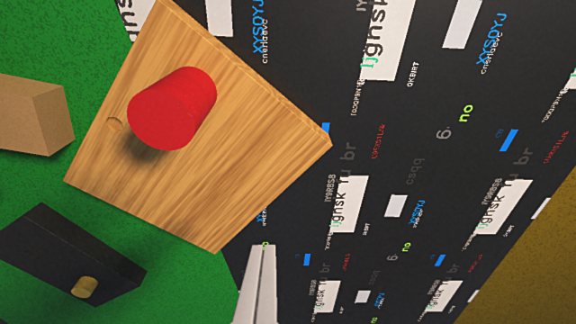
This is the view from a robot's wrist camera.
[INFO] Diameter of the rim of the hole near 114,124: 0.014 m
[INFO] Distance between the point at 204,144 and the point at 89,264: 0.246 m
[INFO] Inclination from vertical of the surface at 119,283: 90 deg
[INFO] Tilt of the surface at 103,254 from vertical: 0 deg
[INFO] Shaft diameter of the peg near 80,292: 0.023 m
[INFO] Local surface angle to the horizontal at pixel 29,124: 0 deg
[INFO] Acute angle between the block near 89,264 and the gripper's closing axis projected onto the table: 59 deg
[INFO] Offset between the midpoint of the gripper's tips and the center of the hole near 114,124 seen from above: 0.139 m
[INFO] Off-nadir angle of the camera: 32 deg
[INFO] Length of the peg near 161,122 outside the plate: 0.066 m
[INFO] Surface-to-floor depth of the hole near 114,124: 0.004 m
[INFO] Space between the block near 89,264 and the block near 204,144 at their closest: 0.080 m
